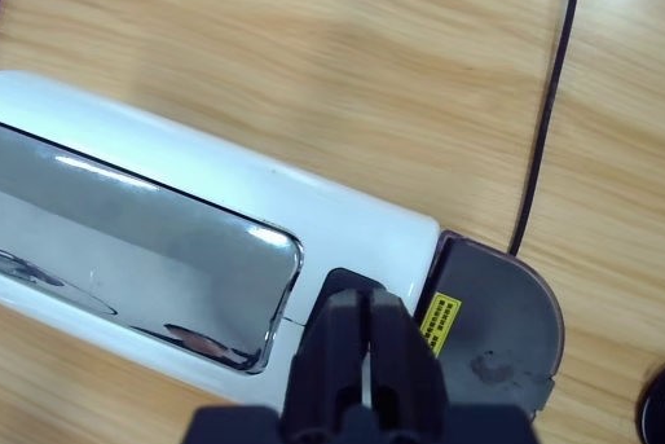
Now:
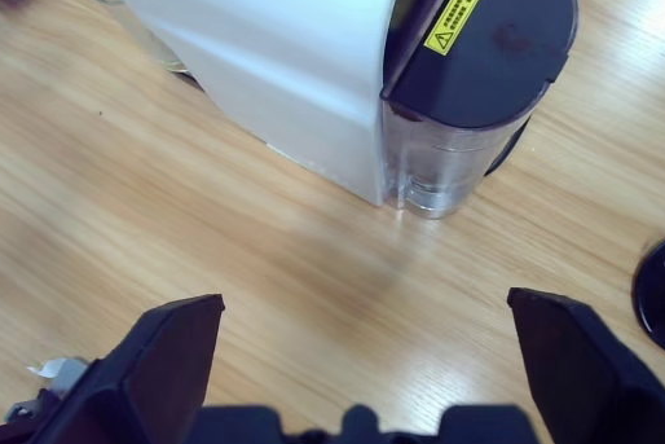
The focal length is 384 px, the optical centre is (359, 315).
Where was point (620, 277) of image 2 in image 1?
[623, 406]
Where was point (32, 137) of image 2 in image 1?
[5, 325]
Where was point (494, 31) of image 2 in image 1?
[471, 360]
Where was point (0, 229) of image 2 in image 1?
[1, 419]
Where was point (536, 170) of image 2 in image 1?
hidden
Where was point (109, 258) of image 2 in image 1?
[113, 438]
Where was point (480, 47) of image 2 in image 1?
[457, 379]
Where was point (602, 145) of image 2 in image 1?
[596, 272]
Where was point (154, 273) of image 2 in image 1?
out of view
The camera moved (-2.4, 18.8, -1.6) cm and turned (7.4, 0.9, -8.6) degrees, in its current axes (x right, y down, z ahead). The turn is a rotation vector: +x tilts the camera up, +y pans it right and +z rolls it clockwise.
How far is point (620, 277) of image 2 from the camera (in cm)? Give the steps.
In image 1: (623, 406)
Lens distortion: small
With the camera's turn undone = (623, 406) rotated by (-7.4, -0.9, 8.6) degrees = (605, 499)
Parallax in y = 499 - 277 = 222 px
Pixels from centre = 499 - 315 = 184 px
Depth = (focal length · move down - pixels from centre · move ahead) / parallax = (384 · 18.8 - 184 · (-1.6)) / 222 = (7219.2 - (-294.4)) / 222 = 7513.6 / 222 = 33.8 cm
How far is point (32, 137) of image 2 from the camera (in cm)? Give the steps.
In image 1: (5, 325)
Lens distortion: small
With the camera's turn undone = (5, 325) rotated by (-7.4, -0.9, 8.6) degrees = (-9, 321)
Parallax in y = 321 - 137 = 184 px
Pixels from centre = 321 - 315 = 6 px
Depth = (focal length · move down - pixels from centre · move ahead) / parallax = (384 · 18.8 - 6 · (-1.6)) / 184 = (7219.2 - (-9.6)) / 184 = 7228.8 / 184 = 39.3 cm
